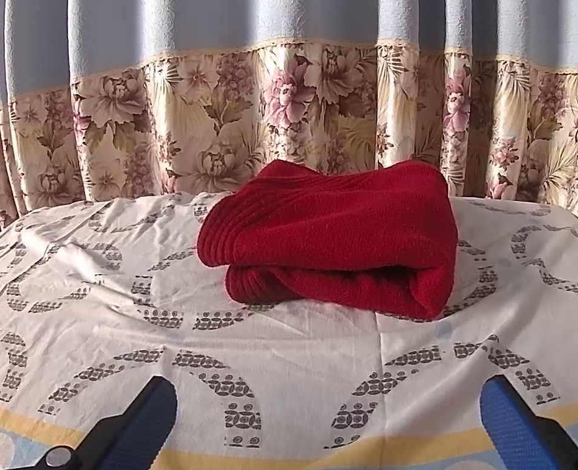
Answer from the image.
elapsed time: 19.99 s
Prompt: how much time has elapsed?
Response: 19.99 s

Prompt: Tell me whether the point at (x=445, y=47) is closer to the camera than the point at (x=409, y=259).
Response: nope

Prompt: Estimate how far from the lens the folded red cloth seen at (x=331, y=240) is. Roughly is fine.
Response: approximately 287 mm

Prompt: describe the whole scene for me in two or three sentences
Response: a folded red cloth sits on a white sheet printed with dark curved patterns and a yellow stripe near the front. behind it hang curtains that are blue-grey on top and floral below. two blue and black gripper fingers poke in from the bottom corners.

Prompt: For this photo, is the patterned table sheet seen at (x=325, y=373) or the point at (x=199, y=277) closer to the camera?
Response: the patterned table sheet seen at (x=325, y=373)

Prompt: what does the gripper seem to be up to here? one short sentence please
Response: it seems to be folding or handling a piece of cloth.

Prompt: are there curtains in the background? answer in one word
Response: yes

